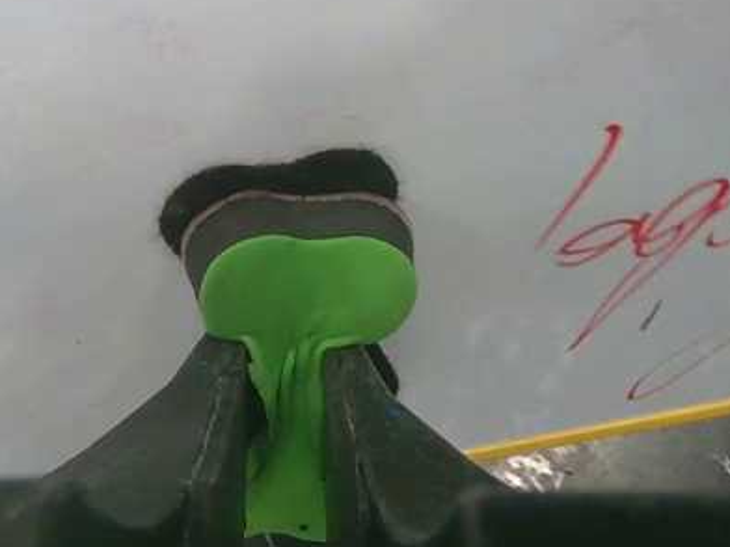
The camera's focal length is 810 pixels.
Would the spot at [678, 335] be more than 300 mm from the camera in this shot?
no
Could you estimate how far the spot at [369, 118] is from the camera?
approx. 120 mm
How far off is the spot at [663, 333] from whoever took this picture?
approx. 188 mm
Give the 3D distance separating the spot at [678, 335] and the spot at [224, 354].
approx. 114 mm
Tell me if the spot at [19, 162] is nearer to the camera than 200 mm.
yes
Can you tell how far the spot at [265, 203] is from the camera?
approx. 123 mm
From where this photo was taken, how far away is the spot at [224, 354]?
approx. 123 mm
